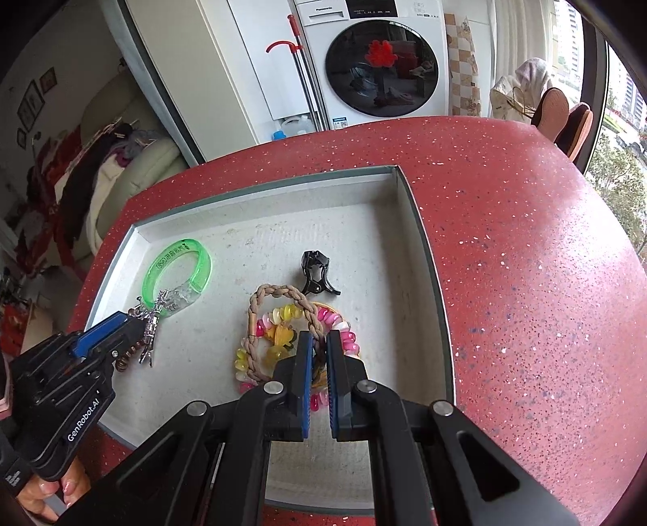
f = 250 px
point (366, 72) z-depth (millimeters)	771
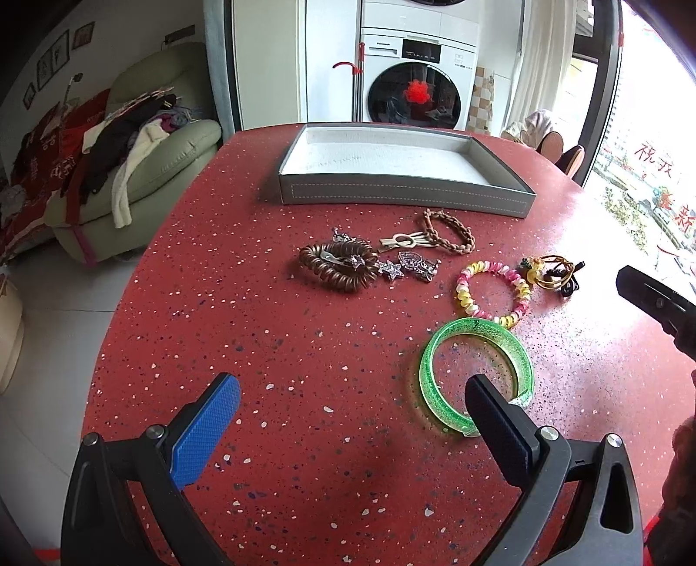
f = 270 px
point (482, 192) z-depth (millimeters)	243
